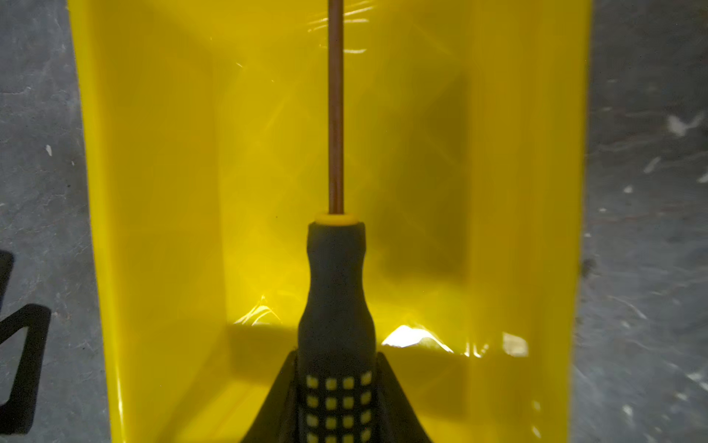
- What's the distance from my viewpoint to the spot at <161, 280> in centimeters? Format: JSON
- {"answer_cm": 13.0}
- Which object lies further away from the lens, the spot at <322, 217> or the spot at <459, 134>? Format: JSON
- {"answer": "spot at <459, 134>"}
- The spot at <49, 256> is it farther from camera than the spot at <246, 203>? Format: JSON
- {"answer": true}
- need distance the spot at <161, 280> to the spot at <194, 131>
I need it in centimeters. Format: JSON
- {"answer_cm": 8.2}
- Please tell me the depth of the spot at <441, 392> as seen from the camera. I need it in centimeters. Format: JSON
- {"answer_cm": 14.5}
